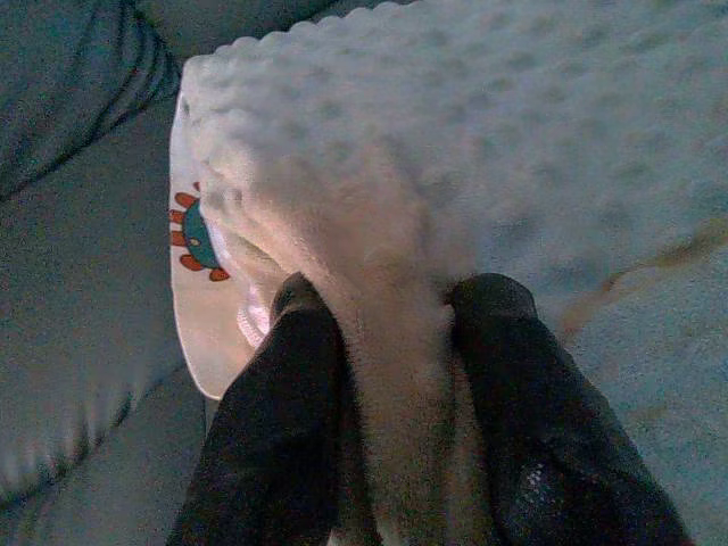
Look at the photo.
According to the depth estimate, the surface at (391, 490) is 6.7 cm from the camera.
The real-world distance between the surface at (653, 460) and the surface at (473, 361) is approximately 3.8 cm.
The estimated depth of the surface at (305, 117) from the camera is 14.1 cm.
